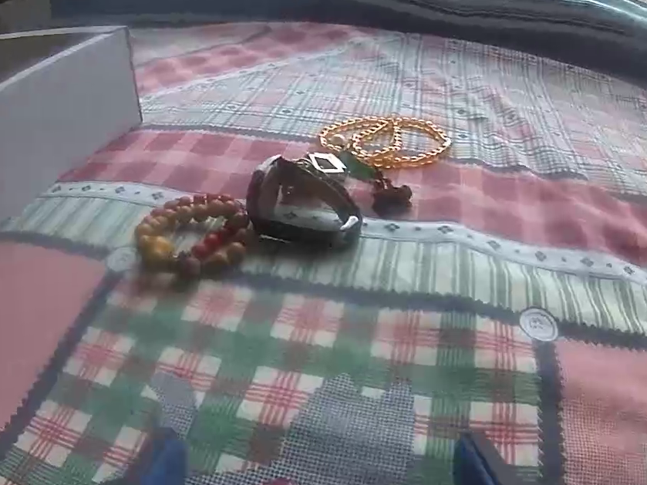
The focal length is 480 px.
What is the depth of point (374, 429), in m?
0.198
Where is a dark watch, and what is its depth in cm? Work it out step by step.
Position in the image: (280, 178)
Opposite edges: (247, 191), (360, 215)
Apparent span = √((360 − 247)² + (215 − 191)²) = 116 px
Actual span ≈ 6.9 cm
Distance = focal length × actual span ÷ apparent span = 480 × 6.9 ÷ 116 = 28.6 cm
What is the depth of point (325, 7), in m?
0.578
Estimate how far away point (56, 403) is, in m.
0.205
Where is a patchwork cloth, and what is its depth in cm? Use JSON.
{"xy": [605, 290], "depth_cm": 25.4}
